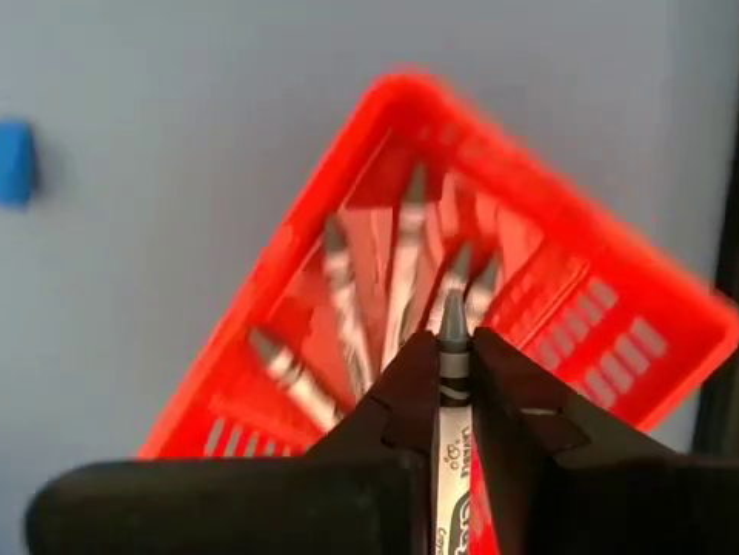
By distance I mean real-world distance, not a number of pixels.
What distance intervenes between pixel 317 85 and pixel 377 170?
0.100 feet

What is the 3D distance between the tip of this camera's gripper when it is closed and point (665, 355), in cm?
6.9

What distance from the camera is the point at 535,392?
0.241 ft

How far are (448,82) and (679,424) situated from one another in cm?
17.3

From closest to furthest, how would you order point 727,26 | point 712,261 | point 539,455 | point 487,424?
point 539,455 < point 487,424 < point 727,26 < point 712,261

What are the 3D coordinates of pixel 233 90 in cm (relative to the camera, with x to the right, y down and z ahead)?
(-4.0, -5.5, 14.9)

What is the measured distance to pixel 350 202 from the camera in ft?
0.528

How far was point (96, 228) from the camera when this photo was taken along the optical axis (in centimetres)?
16.6

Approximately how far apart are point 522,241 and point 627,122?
0.050 meters

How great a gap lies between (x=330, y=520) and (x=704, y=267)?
189 mm

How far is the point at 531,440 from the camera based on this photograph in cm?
6.4

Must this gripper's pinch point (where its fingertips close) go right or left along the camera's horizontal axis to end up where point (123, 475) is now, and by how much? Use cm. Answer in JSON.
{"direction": "left", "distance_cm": 3.6}

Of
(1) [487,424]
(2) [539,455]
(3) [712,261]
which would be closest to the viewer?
(2) [539,455]

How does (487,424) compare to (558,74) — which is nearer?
(487,424)

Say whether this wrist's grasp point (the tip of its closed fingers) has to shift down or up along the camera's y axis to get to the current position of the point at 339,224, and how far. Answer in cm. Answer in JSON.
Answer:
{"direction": "up", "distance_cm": 3.5}

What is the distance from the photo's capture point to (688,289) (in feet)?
0.377

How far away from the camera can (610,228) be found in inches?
4.25

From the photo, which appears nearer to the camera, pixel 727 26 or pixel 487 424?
pixel 487 424

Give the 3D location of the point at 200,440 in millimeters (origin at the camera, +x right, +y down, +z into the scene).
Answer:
(-58, 56, 177)

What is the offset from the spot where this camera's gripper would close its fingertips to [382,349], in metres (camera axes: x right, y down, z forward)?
(-0.014, 0.008, 0.073)

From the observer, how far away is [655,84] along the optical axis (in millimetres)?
148

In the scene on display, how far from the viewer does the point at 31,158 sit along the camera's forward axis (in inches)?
6.06

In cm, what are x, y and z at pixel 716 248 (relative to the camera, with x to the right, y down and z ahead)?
(12.6, -1.0, 17.1)

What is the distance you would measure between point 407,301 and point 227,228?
6.4 centimetres

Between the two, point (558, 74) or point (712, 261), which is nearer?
point (558, 74)

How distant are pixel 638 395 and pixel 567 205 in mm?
65

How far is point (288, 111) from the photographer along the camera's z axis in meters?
0.151
